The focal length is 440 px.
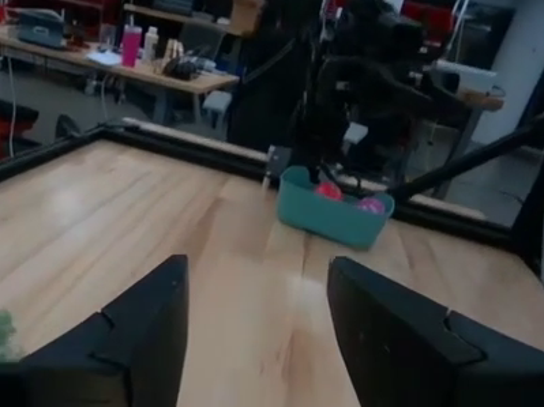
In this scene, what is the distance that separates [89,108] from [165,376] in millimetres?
4241

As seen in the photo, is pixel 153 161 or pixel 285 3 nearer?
pixel 153 161

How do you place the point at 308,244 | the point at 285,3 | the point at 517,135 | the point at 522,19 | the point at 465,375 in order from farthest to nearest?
the point at 522,19 → the point at 285,3 → the point at 517,135 → the point at 308,244 → the point at 465,375

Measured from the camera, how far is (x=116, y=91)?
3971 millimetres

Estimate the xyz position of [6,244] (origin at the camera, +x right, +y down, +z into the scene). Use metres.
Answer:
(-0.261, 0.040, 0.404)

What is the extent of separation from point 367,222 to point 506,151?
0.905 ft

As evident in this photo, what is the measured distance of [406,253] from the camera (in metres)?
0.641

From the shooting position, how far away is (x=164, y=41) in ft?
7.466

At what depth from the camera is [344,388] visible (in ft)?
1.173

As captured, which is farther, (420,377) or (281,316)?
(281,316)

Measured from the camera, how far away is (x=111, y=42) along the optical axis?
2.377 metres

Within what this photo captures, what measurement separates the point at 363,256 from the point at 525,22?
5.289m

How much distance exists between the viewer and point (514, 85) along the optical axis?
16.578 ft

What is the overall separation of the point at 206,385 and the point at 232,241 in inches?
9.27

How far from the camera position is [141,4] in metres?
4.717

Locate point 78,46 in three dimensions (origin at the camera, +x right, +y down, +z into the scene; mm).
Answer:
(-1030, -836, 2233)

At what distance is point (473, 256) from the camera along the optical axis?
2.289ft

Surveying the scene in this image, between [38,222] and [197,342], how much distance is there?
0.238 metres

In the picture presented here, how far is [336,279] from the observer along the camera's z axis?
103 millimetres

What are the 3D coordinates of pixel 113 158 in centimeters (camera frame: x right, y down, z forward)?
(-26.0, -7.4, 70.0)

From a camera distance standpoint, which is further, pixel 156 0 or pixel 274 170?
pixel 156 0

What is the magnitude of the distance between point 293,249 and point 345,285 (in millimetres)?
466

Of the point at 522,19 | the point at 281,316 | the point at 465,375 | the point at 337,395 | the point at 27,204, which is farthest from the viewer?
the point at 522,19
